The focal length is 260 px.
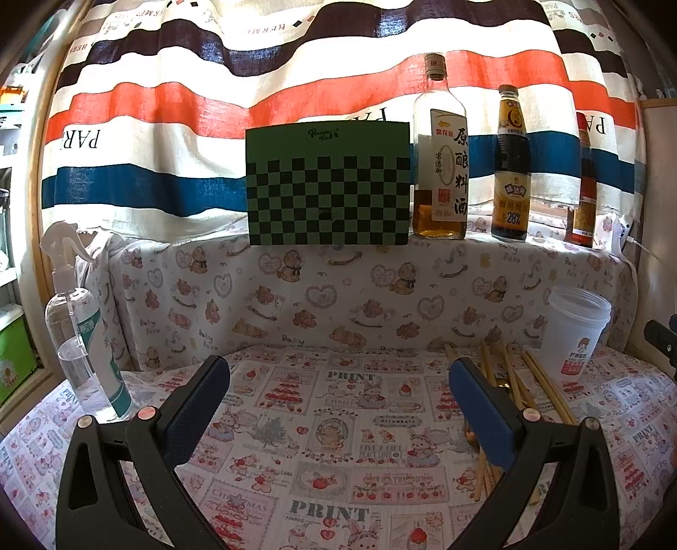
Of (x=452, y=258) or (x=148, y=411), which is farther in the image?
(x=452, y=258)

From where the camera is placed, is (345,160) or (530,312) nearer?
(345,160)

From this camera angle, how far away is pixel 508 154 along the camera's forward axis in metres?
0.274

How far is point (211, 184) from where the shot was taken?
30.5 centimetres

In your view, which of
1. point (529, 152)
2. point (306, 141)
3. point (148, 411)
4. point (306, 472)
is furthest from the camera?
point (529, 152)

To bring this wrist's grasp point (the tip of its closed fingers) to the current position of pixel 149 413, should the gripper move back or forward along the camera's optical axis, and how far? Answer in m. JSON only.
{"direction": "back", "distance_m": 0.071}

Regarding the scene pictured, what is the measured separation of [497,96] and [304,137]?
1.006ft

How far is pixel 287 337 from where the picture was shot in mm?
332

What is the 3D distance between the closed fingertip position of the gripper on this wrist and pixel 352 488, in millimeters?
116

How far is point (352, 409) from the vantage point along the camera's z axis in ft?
0.756

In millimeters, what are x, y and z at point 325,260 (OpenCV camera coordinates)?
(-13, -25, 293)

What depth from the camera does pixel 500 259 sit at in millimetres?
281

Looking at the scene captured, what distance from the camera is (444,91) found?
0.245 metres

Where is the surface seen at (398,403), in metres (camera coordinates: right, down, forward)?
(0.062, 0.121, 0.235)

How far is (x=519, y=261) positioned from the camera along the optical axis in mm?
279

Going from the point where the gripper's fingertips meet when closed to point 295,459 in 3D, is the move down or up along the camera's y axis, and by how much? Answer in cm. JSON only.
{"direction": "down", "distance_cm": 10.6}

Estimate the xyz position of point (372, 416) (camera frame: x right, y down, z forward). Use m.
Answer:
(0.033, 0.126, 0.220)

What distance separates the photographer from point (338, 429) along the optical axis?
205 mm

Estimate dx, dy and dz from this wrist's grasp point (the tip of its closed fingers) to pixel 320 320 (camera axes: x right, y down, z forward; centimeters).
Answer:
(-2.0, 1.1, 18.7)

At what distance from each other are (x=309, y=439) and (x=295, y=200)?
0.229 m

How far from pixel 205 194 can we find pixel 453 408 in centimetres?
39.7

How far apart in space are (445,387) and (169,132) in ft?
1.548

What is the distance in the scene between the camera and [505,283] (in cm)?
28.9

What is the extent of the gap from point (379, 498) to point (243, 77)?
1.732 ft

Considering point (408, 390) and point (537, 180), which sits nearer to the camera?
point (408, 390)

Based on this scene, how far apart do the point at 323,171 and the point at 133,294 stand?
1.144 ft

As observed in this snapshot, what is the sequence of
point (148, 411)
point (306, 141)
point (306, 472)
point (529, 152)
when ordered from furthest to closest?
1. point (529, 152)
2. point (306, 141)
3. point (306, 472)
4. point (148, 411)
